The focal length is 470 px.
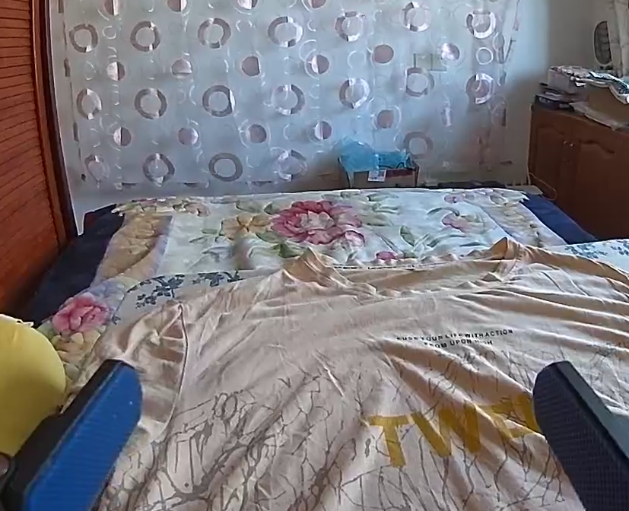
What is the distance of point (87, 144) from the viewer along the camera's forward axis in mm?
2049

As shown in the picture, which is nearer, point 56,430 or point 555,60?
point 56,430

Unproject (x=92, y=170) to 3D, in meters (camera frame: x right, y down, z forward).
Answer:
(-1.101, -0.404, 2.104)

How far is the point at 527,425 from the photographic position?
284 mm

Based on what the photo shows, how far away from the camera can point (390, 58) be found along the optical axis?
6.643 feet

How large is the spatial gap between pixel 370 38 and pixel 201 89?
2.674 ft

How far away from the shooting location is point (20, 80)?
966mm

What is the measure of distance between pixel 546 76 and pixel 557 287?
2143 mm

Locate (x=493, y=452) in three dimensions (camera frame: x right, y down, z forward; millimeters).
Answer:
(111, 127, 263)

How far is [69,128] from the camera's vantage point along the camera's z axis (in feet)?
6.57

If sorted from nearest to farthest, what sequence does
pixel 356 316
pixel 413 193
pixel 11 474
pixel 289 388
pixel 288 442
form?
pixel 11 474 → pixel 288 442 → pixel 289 388 → pixel 356 316 → pixel 413 193

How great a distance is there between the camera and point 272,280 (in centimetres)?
47.8

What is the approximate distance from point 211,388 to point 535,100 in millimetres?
2367

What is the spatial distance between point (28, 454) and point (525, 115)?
2.52 m

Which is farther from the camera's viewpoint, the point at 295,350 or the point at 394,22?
the point at 394,22

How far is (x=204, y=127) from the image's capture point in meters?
2.08

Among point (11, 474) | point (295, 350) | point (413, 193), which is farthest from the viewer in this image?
point (413, 193)

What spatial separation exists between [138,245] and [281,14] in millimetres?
1334

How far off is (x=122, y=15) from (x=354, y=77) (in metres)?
1.13

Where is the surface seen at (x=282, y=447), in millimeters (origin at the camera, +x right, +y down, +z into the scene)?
(-22, 125, 287)

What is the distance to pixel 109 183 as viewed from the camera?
2140 mm

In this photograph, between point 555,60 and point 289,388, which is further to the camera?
point 555,60

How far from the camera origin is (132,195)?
217.6 centimetres
